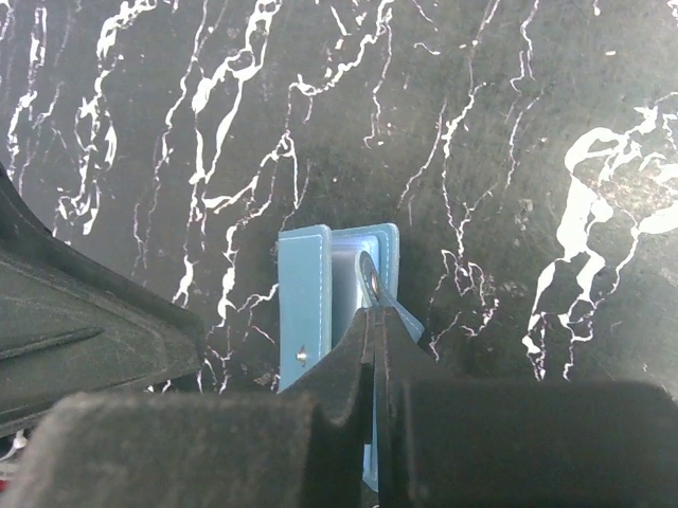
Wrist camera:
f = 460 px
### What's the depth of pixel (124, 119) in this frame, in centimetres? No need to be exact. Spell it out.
Thirty-two centimetres

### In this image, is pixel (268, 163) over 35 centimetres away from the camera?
No

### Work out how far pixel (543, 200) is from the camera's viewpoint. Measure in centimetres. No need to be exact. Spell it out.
Eighteen centimetres

